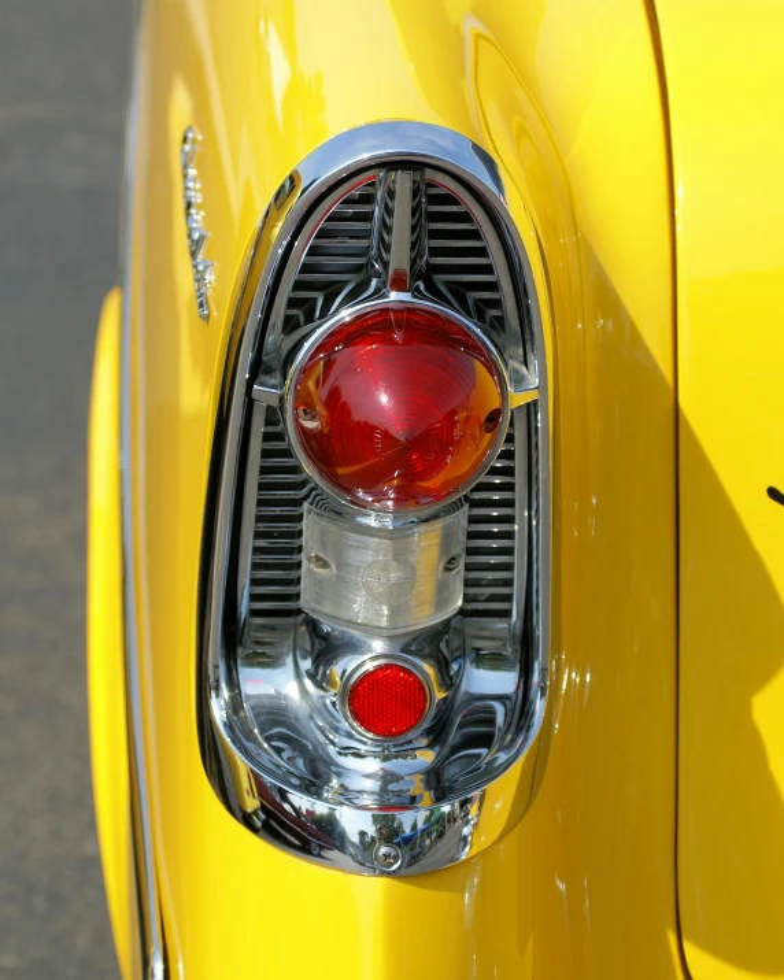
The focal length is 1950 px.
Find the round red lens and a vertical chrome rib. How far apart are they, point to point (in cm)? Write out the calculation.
Round red lens: pixel (396, 409), depth ≈ 77.7 cm
Vertical chrome rib: pixel (400, 235), depth ≈ 76.8 cm
Gap across the image ≈ 6.8 cm
Depth gap = 77.7 - 76.8 = 0.9 cm
Straight-line distance = √(gap across the image² + depth gap²) = √(6.8² + 0.9²) = 6.9 cm
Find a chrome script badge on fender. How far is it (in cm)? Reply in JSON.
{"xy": [195, 221], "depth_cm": 90.2}
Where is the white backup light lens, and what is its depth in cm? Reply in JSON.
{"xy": [383, 572], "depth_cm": 81.3}
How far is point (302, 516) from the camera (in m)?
0.825
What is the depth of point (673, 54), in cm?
90.7
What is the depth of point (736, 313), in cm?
86.6
